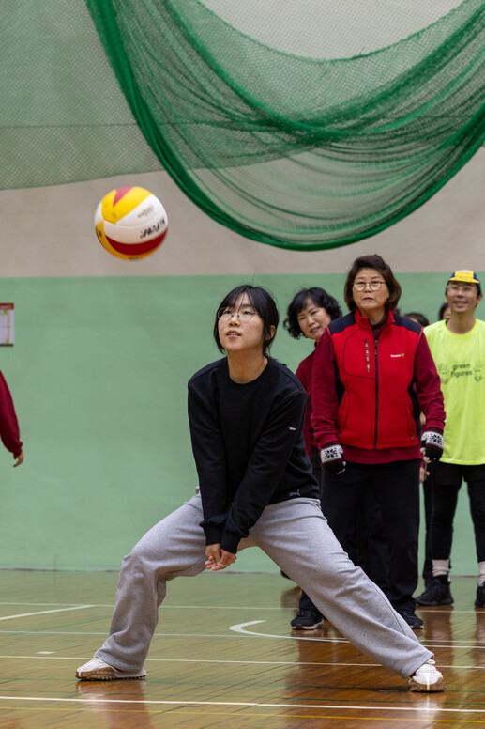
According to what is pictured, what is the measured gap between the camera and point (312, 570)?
19.2ft

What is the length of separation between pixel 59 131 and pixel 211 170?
3.57 ft

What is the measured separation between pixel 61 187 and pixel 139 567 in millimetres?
8486

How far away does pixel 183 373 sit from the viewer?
13769 mm

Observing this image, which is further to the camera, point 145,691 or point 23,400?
point 23,400

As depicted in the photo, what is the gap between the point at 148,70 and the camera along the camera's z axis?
10.7 m

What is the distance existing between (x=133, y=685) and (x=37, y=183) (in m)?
5.84

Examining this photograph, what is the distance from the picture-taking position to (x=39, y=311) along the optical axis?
14124 mm

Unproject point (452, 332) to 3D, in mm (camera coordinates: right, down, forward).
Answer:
(1284, -198, 10720)

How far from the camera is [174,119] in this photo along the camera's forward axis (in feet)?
34.8

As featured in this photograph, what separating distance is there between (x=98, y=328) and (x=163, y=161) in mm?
3391

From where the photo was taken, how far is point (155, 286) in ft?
45.3

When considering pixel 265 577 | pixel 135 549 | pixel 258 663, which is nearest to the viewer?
pixel 135 549

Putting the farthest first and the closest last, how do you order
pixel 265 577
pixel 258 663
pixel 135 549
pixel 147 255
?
pixel 265 577 > pixel 147 255 > pixel 258 663 > pixel 135 549

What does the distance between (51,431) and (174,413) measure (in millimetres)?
1047

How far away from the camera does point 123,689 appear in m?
6.01

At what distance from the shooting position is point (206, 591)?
1165 cm

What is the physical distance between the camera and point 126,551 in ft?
44.7

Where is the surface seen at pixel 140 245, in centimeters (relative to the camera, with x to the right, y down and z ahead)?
(-54, -63, 929)

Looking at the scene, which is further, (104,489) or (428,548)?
(104,489)

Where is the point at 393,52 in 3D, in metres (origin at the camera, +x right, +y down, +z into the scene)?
(0.88, -1.81, 10.21)

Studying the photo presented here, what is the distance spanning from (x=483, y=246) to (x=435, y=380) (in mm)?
4454

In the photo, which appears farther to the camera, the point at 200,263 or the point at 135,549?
the point at 200,263
